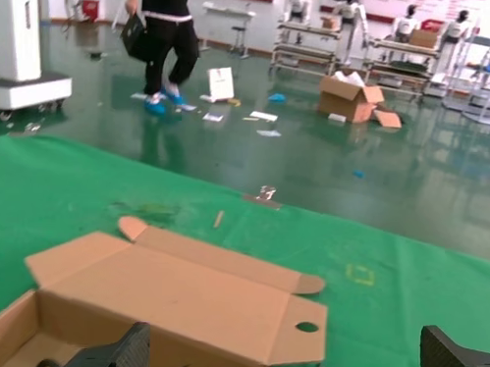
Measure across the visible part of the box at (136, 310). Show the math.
Real size ≈ 32.9 cm
Endpoints: (4, 310), (326, 310)
Apparent size = 326 - 4 = 322 px
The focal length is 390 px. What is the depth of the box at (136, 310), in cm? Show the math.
Distance from the camera = focal length * real size / apparent size = 390 * 32.9 / 322 = 39.8 cm
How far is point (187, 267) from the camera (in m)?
0.500
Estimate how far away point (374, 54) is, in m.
6.511
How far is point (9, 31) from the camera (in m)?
2.481
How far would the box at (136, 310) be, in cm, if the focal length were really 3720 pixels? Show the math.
Distance from the camera = focal length * real size / apparent size = 3720 * 32.9 / 322 = 380.1 cm
